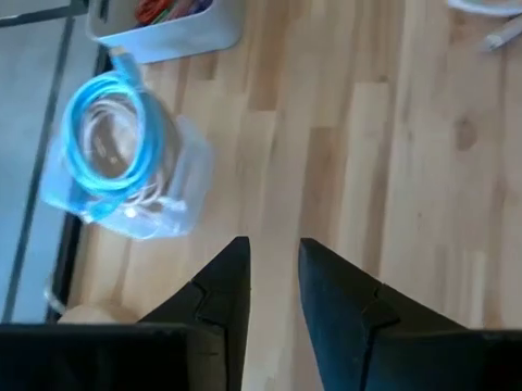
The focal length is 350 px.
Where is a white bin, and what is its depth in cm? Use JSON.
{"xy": [207, 32], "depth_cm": 42.3}
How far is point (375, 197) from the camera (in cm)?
36.0
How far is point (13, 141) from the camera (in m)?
2.015
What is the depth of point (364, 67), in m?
0.387
